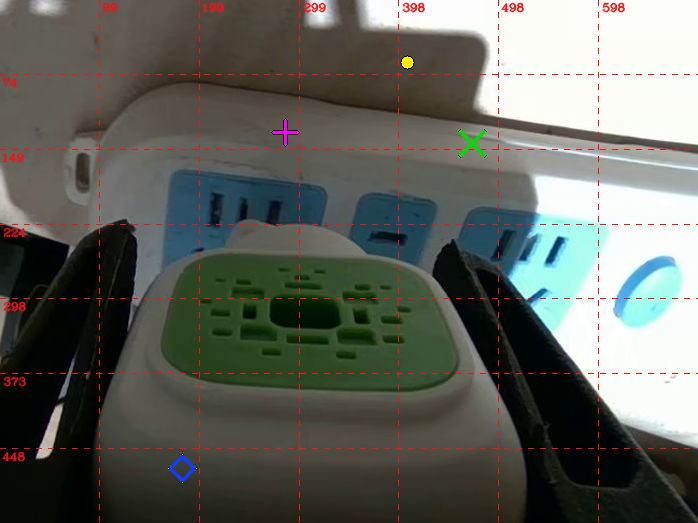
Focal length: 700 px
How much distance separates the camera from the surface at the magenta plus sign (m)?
0.156 m
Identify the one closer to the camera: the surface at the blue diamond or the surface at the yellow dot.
the surface at the blue diamond
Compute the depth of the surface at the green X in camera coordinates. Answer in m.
0.171 m
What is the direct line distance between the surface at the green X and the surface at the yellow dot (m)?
0.026 m
